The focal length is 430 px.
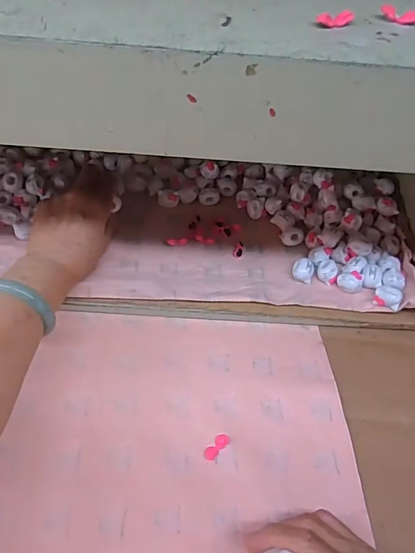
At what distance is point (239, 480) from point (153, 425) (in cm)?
8.5

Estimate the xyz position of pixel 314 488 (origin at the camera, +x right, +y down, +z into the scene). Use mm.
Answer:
(88, 174, 361)

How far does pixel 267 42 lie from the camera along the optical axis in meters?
0.232

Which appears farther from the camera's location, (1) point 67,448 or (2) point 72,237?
(2) point 72,237

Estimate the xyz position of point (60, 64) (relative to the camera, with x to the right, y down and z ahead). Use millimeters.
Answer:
(-82, -117, 232)

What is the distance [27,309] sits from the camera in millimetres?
342

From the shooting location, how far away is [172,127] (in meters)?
0.261

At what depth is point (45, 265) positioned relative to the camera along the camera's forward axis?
0.378m

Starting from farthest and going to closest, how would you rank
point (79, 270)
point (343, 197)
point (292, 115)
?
point (343, 197) > point (79, 270) > point (292, 115)

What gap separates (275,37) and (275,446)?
316mm

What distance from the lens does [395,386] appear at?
1.410 feet

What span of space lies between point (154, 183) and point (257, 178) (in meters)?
0.133

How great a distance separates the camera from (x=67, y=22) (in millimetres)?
230

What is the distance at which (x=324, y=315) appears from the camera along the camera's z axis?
44.4 centimetres

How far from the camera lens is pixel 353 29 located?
24.7 centimetres

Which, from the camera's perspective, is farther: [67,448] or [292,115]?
[67,448]

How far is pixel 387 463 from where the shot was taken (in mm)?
380

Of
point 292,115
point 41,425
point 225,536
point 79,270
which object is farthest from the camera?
point 79,270

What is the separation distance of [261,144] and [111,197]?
0.221m

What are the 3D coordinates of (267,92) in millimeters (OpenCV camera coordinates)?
(34, -105, 240)

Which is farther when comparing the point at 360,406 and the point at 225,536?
the point at 360,406

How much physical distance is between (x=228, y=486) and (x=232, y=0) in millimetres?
358

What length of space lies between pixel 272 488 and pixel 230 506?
0.037 metres
